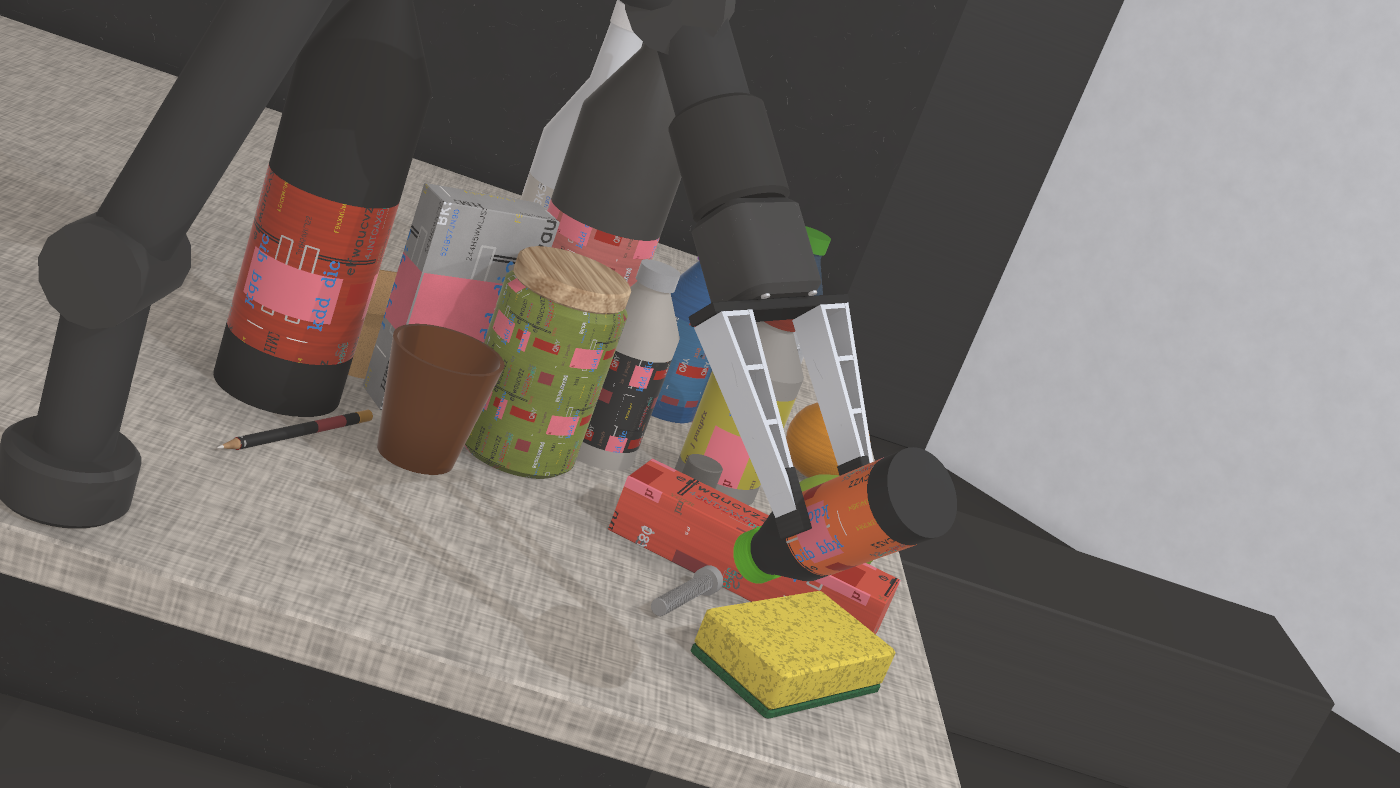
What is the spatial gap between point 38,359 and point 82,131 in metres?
0.50

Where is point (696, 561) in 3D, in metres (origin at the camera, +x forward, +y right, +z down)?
(1.075, -0.002, 0.113)

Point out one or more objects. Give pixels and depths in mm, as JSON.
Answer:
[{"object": "jar", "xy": [548, 360], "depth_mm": 1082}, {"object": "cup", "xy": [434, 396], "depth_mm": 1040}]

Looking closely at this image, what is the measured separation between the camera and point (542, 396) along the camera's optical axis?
1092 mm

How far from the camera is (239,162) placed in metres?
1.54

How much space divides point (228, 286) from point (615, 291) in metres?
0.35

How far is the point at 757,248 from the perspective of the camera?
2.757ft

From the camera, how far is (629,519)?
3.557 ft

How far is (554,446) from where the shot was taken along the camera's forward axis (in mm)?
1113

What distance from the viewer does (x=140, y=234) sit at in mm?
813

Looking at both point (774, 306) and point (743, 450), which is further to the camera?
point (743, 450)

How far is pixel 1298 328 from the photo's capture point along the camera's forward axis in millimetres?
3455

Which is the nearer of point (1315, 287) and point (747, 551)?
point (747, 551)

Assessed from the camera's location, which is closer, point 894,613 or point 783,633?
point 783,633

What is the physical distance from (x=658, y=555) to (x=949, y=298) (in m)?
2.91

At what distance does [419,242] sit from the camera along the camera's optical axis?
43.67 inches

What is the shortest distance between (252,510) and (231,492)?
0.02 m

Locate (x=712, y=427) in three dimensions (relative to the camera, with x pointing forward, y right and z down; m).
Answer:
(1.184, 0.009, 0.025)
